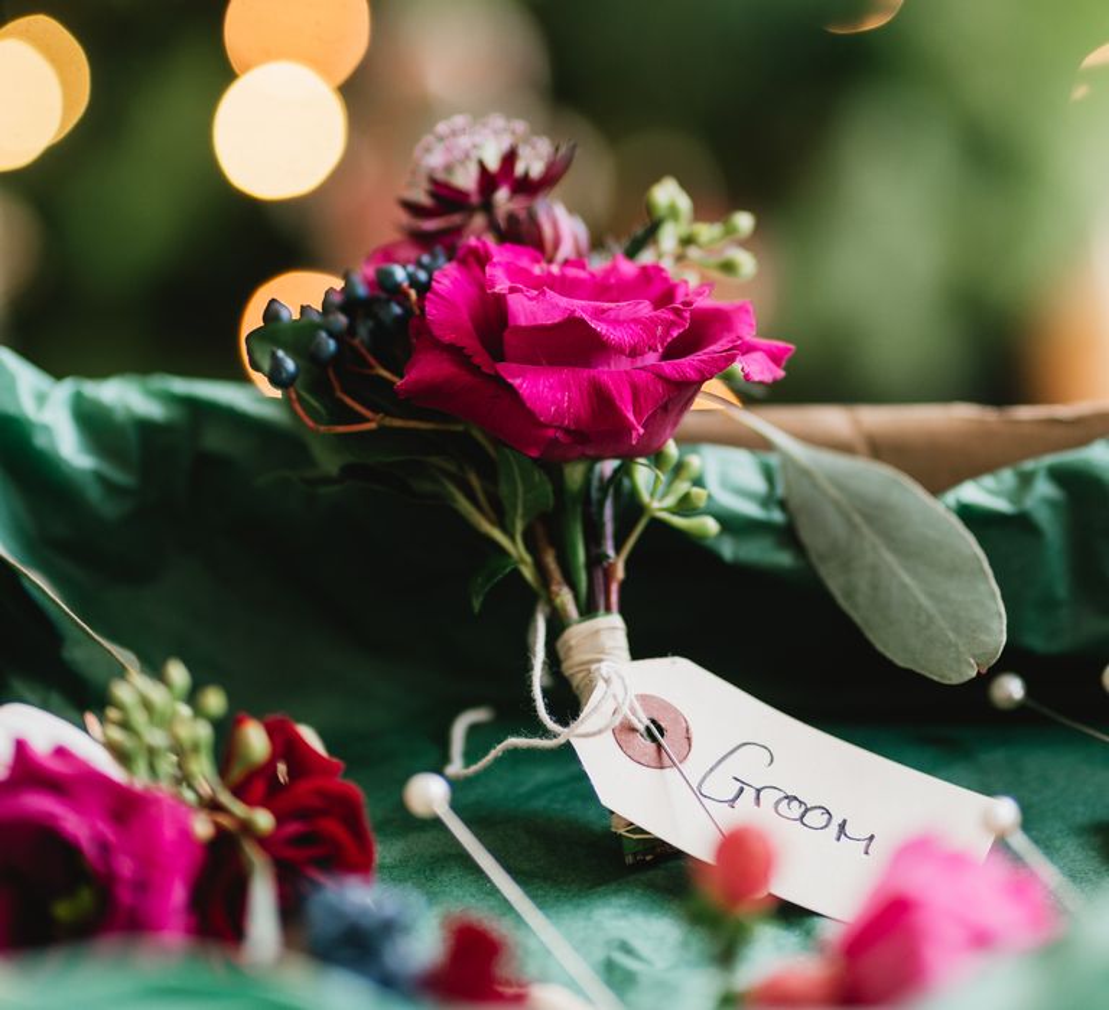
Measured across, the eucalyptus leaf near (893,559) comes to 0.023 m.
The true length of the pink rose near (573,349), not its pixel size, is 0.051 m.
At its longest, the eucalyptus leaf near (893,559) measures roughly 0.056 m.
